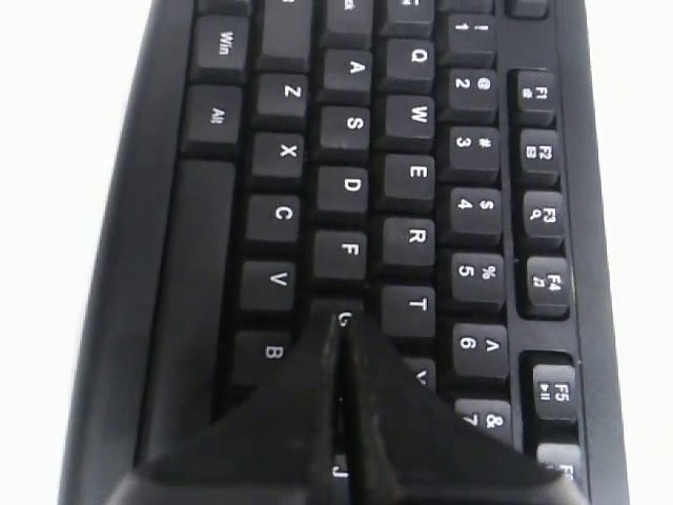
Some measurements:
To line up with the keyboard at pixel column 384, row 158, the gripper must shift right.
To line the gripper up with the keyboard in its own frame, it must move 4 cm up.
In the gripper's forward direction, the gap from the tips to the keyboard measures 5 cm.
